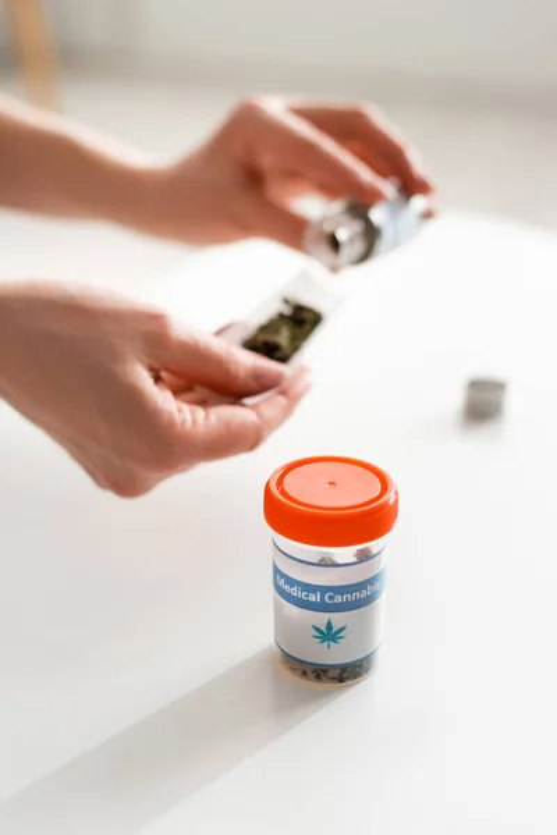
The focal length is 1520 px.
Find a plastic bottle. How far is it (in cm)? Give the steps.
Location: (329, 565)
Edge pixels: (326, 685), (332, 457)
Span in pixels = √((332 − 326)² + (685 − 457)²) = 228 px
Real span ≈ 7.3 cm
Distance from the camera = focal length × real span ÷ span in pixels = 1520 × 7.3 ÷ 228 = 48.7 cm
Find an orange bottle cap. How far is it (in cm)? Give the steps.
Location: (330, 501)
Edge pixels: (265, 500), (397, 504)
Span in pixels = √((397 − 265)² + (504 − 500)²) = 132 px
Real span ≈ 4.2 cm
Distance from the camera = focal length × real span ÷ span in pixels = 1520 × 4.2 ÷ 132 = 48.4 cm
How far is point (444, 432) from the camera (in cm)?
63.2
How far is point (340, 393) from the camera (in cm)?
67.1
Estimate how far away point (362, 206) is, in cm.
66.5
